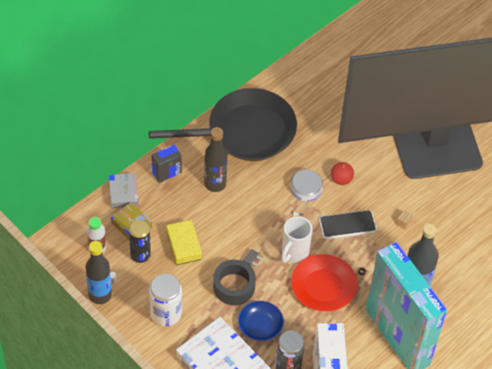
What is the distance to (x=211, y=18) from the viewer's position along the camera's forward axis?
5.211 m

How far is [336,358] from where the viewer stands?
137.06 inches

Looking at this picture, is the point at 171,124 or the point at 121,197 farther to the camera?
the point at 171,124

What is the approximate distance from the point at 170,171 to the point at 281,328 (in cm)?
54.5

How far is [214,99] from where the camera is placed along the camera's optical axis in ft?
16.442

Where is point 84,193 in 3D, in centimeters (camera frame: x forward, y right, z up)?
(478.0, -52.4, -2.9)

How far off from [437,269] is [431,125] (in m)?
0.389

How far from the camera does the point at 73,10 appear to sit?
5210 millimetres

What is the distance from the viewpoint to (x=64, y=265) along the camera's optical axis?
3.785 m

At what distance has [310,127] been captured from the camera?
4057 mm

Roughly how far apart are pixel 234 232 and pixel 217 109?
379 mm

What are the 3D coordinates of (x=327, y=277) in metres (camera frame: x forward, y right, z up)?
(3.787, 0.208, -0.239)

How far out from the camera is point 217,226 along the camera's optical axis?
3868mm

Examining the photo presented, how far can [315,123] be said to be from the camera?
4.067 metres

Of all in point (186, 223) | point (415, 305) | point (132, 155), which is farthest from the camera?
point (132, 155)

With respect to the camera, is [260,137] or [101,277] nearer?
[101,277]

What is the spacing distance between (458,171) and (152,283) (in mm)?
927

